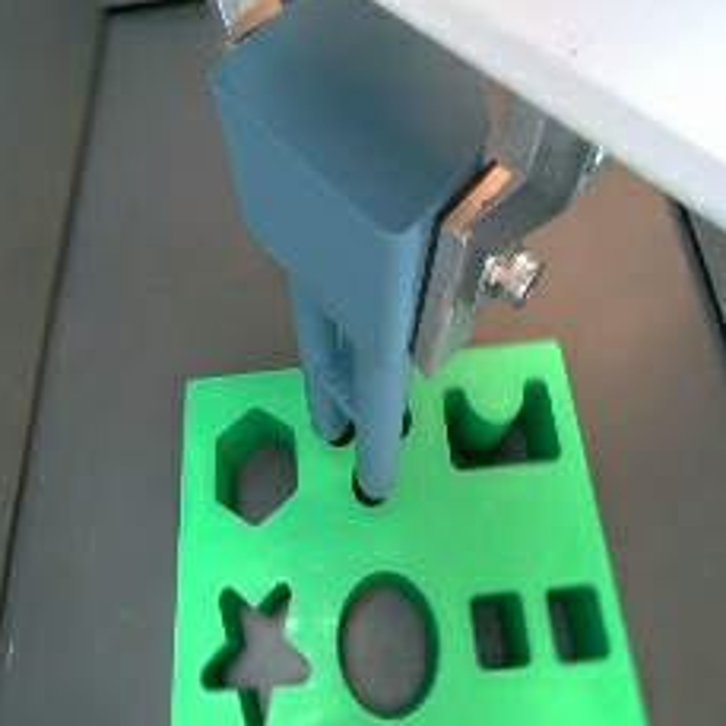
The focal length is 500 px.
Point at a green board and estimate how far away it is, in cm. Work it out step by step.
Pixel: (489, 527)
Edge pixels: (182, 548), (603, 548)
Span in the image = 603 - 182 = 421 px
Physical span: about 22.7 cm
Depth = focal length * physical span / span in the image = 500 * 22.7 / 421 = 27.0 cm
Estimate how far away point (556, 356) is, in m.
0.297
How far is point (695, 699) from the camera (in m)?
0.275
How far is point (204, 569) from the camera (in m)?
0.272
